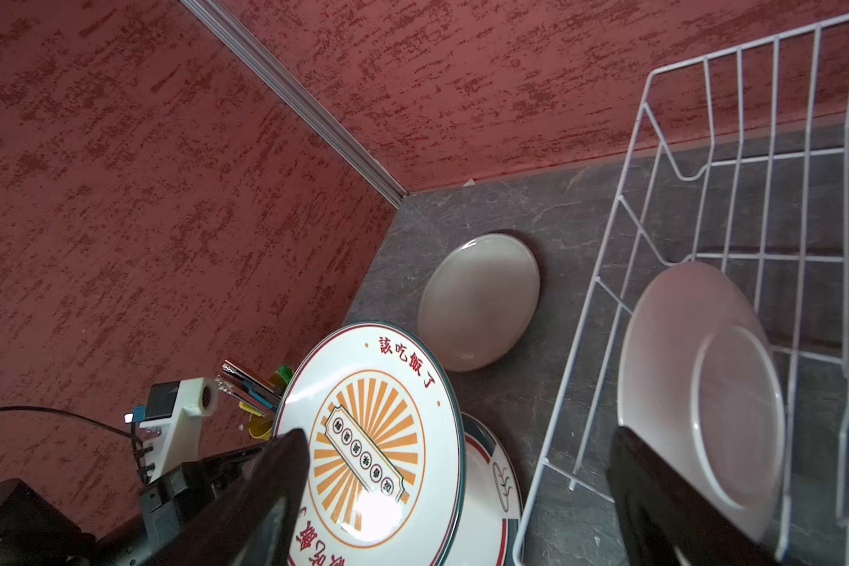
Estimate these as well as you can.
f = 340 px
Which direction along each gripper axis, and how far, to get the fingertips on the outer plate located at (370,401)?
2.9 inches to the left, 5.8 inches down, 5.8 inches forward.
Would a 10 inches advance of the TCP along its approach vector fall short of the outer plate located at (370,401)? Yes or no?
No.
